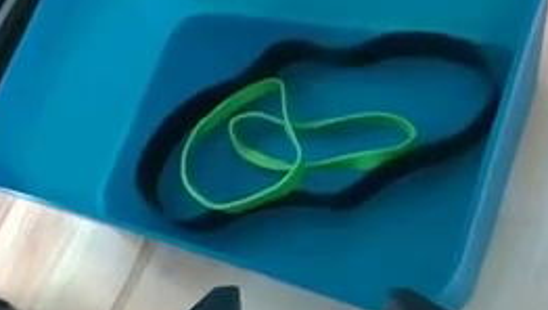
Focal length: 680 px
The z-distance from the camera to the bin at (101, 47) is 29 centimetres.
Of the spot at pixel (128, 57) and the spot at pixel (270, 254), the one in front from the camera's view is the spot at pixel (270, 254).
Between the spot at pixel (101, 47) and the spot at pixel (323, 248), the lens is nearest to the spot at pixel (323, 248).
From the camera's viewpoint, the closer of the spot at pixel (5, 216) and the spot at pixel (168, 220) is the spot at pixel (168, 220).
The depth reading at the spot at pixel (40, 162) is 27 centimetres.
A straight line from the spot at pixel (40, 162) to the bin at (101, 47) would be 6 centimetres long.
